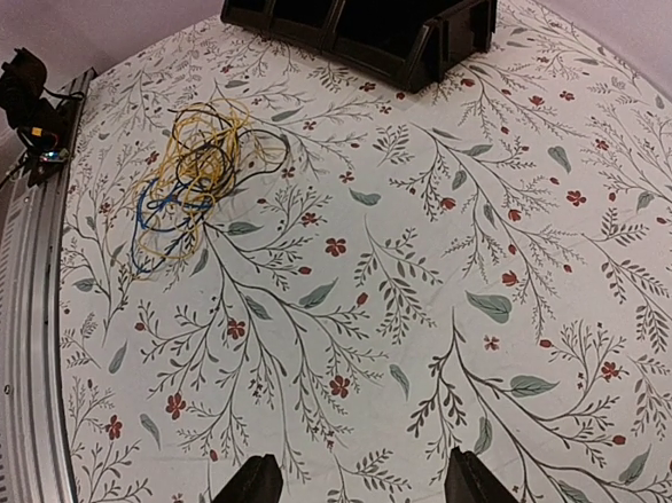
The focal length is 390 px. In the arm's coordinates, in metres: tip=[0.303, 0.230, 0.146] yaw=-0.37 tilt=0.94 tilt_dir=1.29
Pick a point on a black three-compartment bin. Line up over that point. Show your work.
Black three-compartment bin: at (342, 28)
Where the gripper would land: (389, 466)
Offset right in the picture ≈ -0.019 m
Offset up in the picture ≈ 0.403 m
Picture right, in the arm's axes = (cos(yaw), sin(yaw)) = (cos(-0.37), sin(-0.37)) = (0.932, -0.362)
Picture up, in the arm's axes = (-sin(yaw), cos(yaw)) = (0.362, 0.932)
Move = offset right × picture right + offset up × picture up = -0.019 × (0.932, -0.362) + 0.403 × (0.362, 0.932) = (0.128, 0.382) m
Target = tip + move = (0.303, 0.230) + (0.128, 0.382) = (0.431, 0.612) m
Length of the move = √(0.128² + 0.382²) = 0.403 m
Lined up to begin with (within 0.02 m)? 0.403 ≥ 0.02, so no
